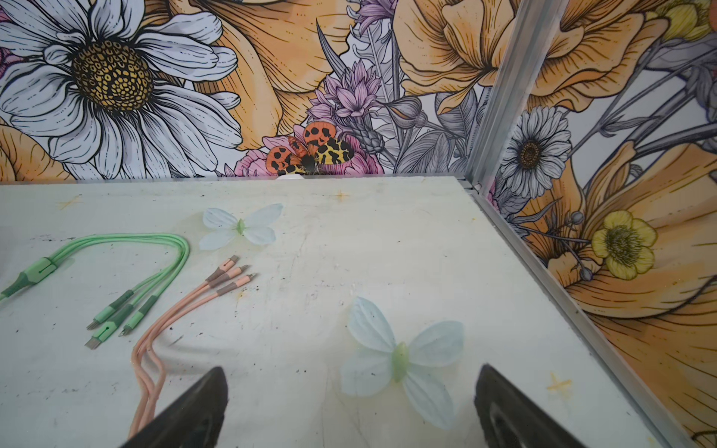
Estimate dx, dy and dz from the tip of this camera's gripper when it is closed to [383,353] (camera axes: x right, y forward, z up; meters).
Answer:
(0.026, 0.116, -0.043)

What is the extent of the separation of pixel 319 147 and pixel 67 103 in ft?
1.184

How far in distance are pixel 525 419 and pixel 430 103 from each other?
429mm

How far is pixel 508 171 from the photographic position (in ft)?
1.394

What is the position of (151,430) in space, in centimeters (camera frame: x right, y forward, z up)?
(-5.2, 6.5, -4.8)

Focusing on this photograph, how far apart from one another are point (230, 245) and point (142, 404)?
0.157 m

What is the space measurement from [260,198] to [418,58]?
0.302 metres

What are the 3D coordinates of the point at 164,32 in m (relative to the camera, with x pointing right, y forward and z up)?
(-0.241, 0.322, 0.242)

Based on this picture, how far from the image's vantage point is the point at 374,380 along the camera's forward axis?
0.195 metres

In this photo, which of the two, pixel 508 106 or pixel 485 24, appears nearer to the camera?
pixel 485 24

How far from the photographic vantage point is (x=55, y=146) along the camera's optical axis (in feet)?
1.277

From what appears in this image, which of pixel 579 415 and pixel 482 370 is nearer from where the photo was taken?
pixel 482 370

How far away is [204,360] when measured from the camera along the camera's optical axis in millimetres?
201

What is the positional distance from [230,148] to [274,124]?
0.085 m

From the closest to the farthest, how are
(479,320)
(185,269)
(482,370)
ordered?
(482,370) < (479,320) < (185,269)

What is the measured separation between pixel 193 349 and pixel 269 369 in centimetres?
6.7

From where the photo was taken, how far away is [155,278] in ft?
0.850

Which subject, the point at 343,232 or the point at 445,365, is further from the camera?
the point at 343,232

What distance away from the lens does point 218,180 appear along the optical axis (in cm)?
40.0

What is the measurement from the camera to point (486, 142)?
44.1 centimetres

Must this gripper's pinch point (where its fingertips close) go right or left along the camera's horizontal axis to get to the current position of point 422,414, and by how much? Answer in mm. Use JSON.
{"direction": "right", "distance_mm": 50}

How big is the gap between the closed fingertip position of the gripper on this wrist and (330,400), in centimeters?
11.0

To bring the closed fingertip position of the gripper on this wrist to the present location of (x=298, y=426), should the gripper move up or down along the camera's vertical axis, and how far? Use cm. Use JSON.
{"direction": "down", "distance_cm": 7.2}

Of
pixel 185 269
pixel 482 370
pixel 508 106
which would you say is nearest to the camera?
pixel 482 370

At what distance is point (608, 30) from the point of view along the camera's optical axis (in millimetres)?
268

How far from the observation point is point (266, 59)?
13.80 inches

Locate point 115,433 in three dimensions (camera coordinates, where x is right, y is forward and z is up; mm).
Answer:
(-157, 166, -123)
